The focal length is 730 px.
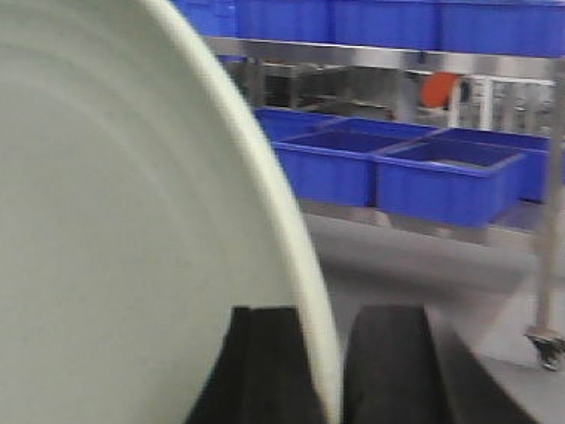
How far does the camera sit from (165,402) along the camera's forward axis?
5.79 inches

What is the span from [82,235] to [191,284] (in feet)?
0.097

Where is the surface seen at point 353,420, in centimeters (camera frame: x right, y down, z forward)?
(0.9, 2.5, 9.2)

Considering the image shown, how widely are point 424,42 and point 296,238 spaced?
5.828ft

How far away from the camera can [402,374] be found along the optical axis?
98 millimetres

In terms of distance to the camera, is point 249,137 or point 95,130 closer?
point 249,137

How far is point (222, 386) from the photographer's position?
0.097 m

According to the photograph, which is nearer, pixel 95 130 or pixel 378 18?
pixel 95 130

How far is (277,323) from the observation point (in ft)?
0.357

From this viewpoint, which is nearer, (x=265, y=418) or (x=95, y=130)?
(x=265, y=418)

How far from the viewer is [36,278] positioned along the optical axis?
16.4cm

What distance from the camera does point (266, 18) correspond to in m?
1.995

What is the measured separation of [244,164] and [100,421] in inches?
2.63

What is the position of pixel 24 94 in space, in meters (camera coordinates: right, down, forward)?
(-0.055, -0.025, 0.162)

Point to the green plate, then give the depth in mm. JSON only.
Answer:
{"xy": [55, 243], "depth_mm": 161}

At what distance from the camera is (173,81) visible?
0.438 feet

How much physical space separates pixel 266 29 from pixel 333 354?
1965 mm

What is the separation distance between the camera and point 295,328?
107mm
